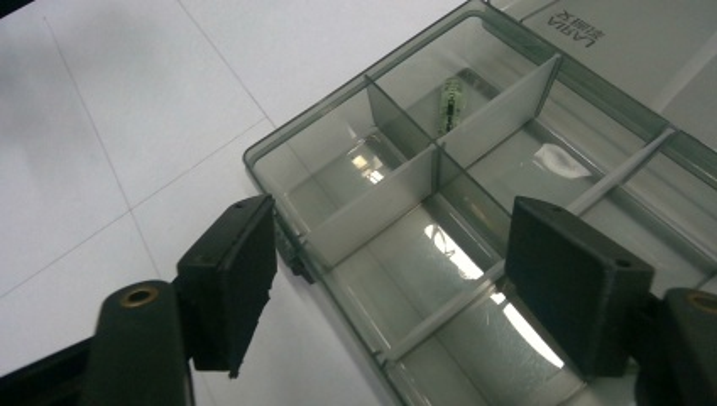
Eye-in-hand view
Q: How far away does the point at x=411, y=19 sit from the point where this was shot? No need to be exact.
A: 22 centimetres.
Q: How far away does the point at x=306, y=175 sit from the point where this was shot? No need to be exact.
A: 19 centimetres.
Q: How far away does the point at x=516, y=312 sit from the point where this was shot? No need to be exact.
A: 15 centimetres.
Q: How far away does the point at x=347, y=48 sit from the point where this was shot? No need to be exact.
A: 22 centimetres.
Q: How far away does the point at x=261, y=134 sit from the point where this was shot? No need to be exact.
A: 21 centimetres.
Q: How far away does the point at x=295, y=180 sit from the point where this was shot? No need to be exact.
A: 19 centimetres.
